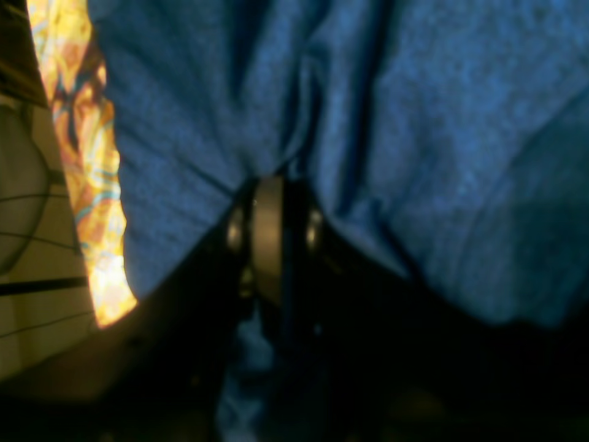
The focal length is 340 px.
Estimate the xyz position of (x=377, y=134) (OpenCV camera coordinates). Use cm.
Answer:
(2.3, -2.4, 9.5)

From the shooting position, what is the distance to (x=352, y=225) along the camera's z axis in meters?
0.093

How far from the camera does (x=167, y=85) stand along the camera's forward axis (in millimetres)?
120

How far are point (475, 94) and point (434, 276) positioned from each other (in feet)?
0.152

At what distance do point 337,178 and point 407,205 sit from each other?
20 millimetres

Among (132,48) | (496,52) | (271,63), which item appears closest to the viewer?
(496,52)

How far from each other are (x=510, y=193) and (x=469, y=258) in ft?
0.060

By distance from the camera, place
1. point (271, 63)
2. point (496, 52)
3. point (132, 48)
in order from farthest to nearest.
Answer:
point (132, 48)
point (271, 63)
point (496, 52)

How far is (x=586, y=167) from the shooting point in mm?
77

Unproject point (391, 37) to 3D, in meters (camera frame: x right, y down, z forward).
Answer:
(0.026, -0.049, 0.091)

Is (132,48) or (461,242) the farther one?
(132,48)

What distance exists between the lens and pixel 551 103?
0.255ft

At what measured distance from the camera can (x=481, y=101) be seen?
8.3 centimetres

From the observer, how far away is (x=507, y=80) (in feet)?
0.263

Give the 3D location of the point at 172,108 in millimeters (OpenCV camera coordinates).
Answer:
(-44, -40, 118)

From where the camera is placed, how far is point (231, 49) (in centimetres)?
10.8

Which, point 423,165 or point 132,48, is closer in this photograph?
point 423,165

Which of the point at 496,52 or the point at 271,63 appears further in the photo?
the point at 271,63

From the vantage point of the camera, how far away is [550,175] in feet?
0.260

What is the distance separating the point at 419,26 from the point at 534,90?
3.2 centimetres

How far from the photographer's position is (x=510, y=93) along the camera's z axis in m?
0.080

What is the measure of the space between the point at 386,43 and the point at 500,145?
40mm
